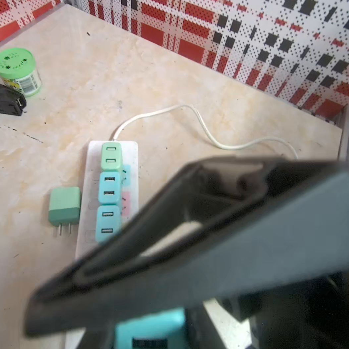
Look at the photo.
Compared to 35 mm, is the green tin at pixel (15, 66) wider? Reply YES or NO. YES
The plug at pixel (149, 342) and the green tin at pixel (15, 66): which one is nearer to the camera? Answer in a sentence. The closer one is the plug.
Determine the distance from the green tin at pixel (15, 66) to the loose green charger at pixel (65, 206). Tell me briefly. Looks like 265 mm.
